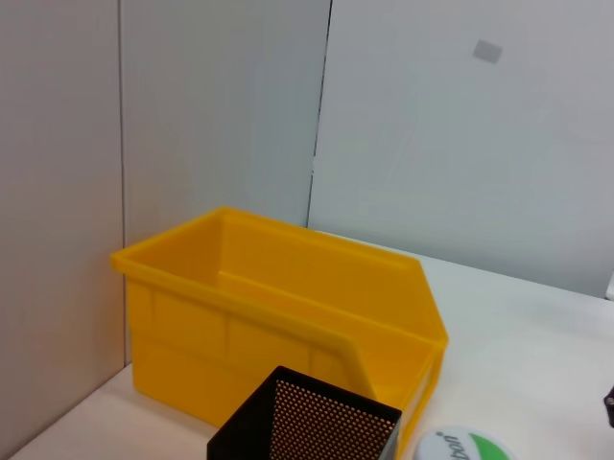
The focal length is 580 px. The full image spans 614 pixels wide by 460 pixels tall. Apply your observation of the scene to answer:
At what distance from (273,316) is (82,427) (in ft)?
0.57

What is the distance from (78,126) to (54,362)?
0.535 ft

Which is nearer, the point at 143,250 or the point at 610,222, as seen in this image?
the point at 143,250

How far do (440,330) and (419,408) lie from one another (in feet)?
0.21

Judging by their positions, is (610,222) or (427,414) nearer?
(427,414)

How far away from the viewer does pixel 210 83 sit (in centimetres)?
50.6

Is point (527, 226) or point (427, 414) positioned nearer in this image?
point (427, 414)

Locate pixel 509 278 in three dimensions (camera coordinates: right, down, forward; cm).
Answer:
(25.7, 5.7, 72.3)

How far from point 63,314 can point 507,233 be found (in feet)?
1.81

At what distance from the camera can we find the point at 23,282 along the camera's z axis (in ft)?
1.19

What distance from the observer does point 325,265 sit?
0.48m

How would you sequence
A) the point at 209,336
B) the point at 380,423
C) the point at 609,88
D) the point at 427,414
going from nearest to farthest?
the point at 380,423 < the point at 209,336 < the point at 427,414 < the point at 609,88

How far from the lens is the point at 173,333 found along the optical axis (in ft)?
1.34

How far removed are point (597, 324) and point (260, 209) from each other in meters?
0.39

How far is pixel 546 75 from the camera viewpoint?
67.7 cm

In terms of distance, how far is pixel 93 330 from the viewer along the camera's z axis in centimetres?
43.8

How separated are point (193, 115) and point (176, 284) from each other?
0.17m

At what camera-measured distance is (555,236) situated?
733 mm

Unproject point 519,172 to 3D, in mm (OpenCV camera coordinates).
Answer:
(268, -73, 721)

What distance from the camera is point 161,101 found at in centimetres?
44.8

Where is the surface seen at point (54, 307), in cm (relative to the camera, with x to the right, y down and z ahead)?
(-16.5, 5.0, 39.4)

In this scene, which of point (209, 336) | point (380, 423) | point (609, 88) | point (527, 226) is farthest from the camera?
point (527, 226)

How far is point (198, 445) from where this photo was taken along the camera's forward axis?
41.1 cm
